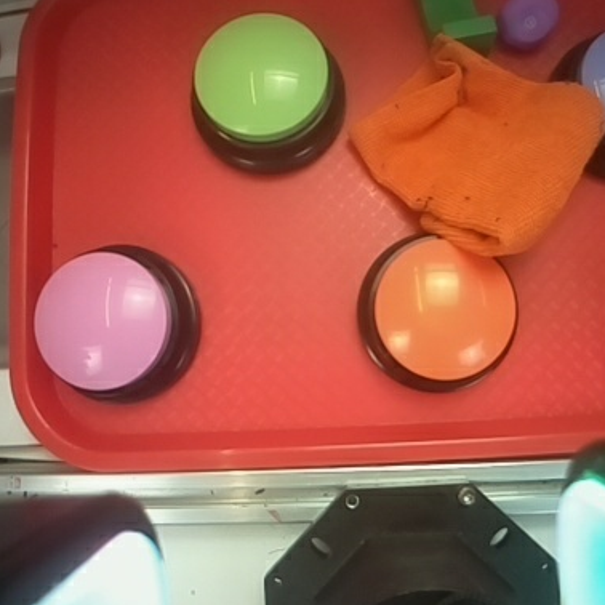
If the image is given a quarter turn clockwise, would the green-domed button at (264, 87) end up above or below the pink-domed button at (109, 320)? Below.
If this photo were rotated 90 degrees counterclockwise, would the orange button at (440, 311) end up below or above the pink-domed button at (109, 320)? Above.
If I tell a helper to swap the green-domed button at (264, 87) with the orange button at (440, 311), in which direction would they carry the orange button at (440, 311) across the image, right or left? Left.
